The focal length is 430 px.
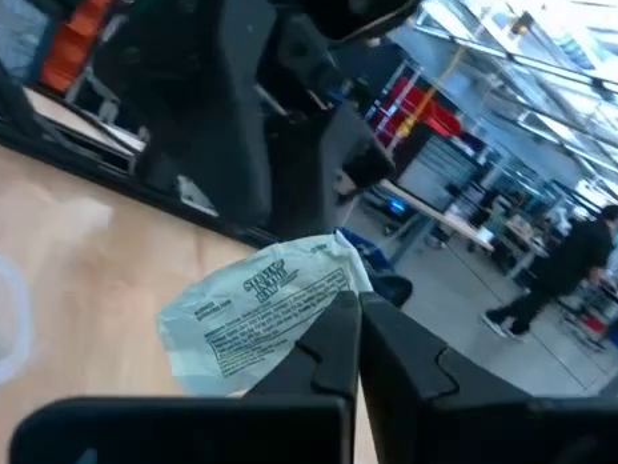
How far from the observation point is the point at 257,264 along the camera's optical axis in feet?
0.394

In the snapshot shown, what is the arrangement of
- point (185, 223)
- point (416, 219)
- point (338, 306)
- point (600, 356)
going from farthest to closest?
point (600, 356)
point (416, 219)
point (185, 223)
point (338, 306)

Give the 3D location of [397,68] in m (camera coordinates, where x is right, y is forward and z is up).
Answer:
(0.996, 4.838, 1.837)

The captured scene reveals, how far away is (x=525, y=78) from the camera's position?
15.180ft

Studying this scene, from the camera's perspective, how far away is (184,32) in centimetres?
13.4

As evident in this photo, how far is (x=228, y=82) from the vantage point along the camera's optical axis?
12.5 cm

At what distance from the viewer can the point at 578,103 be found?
460.6 cm

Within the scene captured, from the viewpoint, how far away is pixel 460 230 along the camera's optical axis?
111.10 inches

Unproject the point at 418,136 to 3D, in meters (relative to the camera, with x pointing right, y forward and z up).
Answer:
(0.623, 2.440, 0.540)

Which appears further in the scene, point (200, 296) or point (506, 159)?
point (506, 159)

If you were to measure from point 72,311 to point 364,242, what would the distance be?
9.364 ft

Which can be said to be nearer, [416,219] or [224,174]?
[224,174]

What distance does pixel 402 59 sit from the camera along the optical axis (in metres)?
4.800

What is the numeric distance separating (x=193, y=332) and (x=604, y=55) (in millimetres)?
5562

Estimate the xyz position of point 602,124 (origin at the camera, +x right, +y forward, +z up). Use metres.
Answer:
(3.178, 4.598, 1.160)

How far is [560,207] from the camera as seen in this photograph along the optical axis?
486.0 centimetres

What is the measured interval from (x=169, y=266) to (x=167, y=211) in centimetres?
10.5

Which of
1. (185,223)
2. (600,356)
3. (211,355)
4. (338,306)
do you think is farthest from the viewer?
(600,356)

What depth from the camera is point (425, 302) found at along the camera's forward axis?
3.439 m

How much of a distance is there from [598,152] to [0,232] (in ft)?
18.550

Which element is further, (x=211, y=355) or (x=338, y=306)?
(x=211, y=355)

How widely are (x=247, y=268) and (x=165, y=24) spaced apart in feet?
0.263

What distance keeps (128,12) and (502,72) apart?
5275 millimetres
